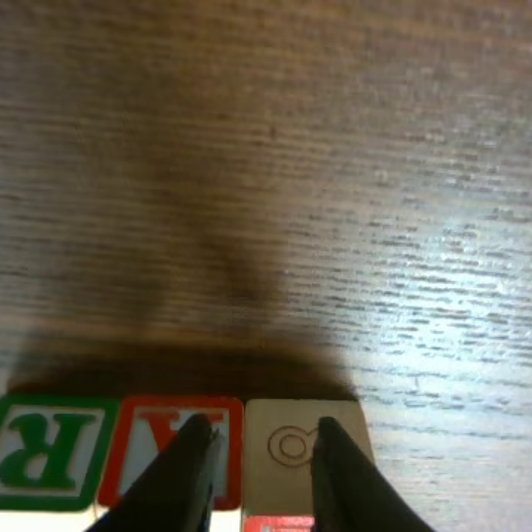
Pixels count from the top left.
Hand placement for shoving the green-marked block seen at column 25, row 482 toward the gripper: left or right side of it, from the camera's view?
left
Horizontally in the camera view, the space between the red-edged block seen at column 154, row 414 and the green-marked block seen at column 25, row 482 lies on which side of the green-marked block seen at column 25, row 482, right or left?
right
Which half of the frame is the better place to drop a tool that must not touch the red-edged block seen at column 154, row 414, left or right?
right
